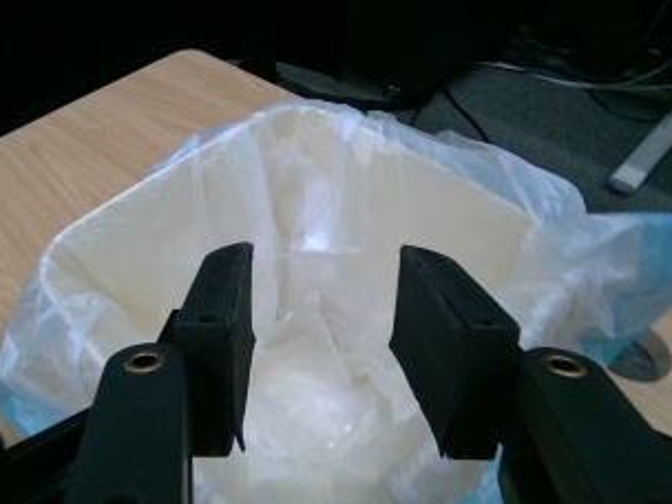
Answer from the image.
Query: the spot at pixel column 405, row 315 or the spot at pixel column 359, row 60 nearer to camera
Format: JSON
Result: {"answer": "spot at pixel column 405, row 315"}
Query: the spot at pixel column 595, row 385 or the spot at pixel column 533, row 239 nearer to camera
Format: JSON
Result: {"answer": "spot at pixel column 595, row 385"}
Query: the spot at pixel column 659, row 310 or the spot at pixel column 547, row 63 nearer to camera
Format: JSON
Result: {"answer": "spot at pixel column 659, row 310"}
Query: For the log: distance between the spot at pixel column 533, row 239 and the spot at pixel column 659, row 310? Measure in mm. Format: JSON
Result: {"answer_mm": 51}
